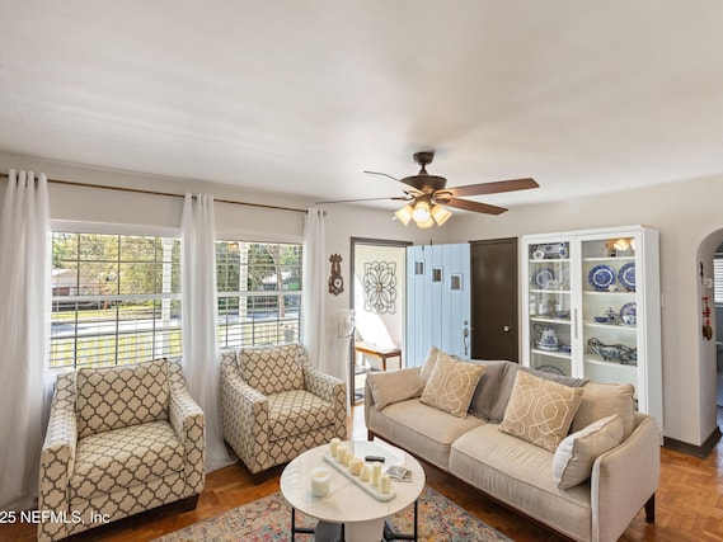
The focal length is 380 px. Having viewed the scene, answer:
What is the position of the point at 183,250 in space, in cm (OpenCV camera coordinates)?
(-152, -17, 336)

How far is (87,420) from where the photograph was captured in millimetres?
2755

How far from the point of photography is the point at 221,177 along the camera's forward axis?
337 centimetres

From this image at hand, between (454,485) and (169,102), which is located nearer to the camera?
(169,102)

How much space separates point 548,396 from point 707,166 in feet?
7.26

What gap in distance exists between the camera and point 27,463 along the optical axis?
274cm

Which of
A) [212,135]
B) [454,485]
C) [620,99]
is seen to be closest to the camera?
[620,99]

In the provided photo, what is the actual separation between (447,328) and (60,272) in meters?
3.81

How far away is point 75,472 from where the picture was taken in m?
2.27

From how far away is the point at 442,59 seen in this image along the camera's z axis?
1498mm

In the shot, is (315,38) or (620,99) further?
(620,99)

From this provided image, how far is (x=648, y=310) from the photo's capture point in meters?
3.27

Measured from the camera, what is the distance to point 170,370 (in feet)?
10.5

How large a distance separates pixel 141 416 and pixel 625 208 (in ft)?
15.1

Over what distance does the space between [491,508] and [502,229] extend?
125 inches

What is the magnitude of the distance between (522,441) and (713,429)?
249 centimetres

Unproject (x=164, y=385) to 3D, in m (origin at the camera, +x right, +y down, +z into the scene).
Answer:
(-1.54, 0.90, 3.08)

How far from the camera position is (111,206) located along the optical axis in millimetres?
3155

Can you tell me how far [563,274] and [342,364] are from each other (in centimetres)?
259

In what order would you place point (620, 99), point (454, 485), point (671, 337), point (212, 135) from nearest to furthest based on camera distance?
point (620, 99), point (212, 135), point (454, 485), point (671, 337)

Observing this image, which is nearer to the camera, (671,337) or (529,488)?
(529,488)

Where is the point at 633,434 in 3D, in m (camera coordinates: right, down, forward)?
(1.56, 0.94, 2.14)

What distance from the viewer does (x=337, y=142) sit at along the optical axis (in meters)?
2.46
